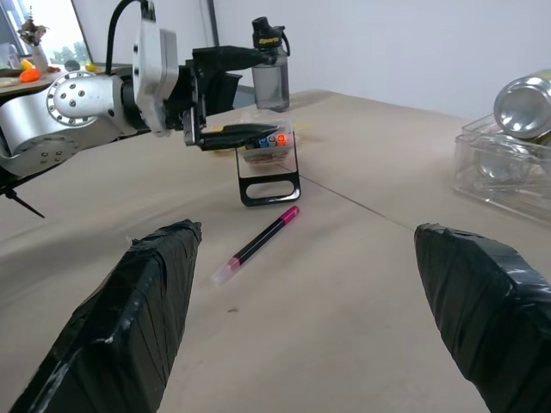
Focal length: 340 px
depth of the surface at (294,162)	17.8 in
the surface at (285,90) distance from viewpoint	30.0 in
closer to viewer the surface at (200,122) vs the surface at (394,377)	the surface at (394,377)
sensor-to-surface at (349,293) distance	11.4 in
